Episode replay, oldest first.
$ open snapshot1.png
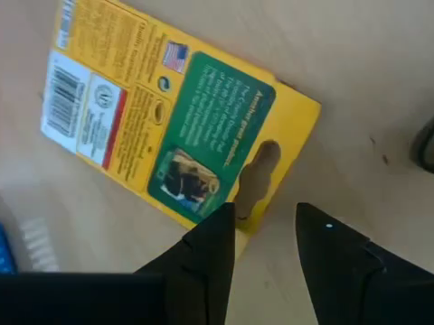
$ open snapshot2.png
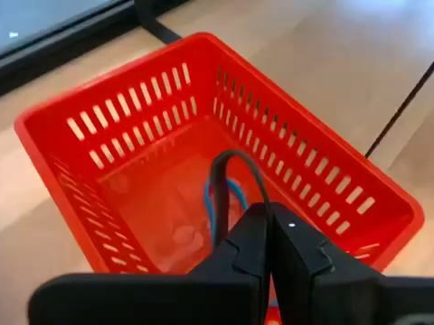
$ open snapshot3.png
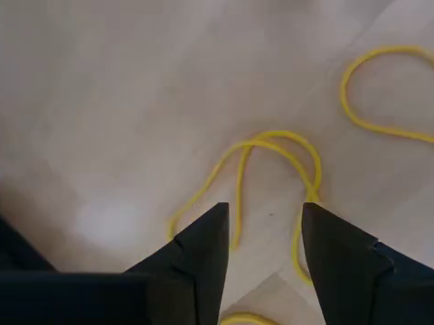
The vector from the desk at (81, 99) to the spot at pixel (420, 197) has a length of 6.1 inches.
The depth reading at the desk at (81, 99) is 5.7 inches.
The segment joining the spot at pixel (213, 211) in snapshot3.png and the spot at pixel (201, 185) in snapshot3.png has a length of 1.6 inches.
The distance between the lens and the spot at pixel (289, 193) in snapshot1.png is 4.3 inches.
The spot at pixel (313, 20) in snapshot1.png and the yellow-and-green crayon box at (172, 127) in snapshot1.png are 2.5 inches apart.
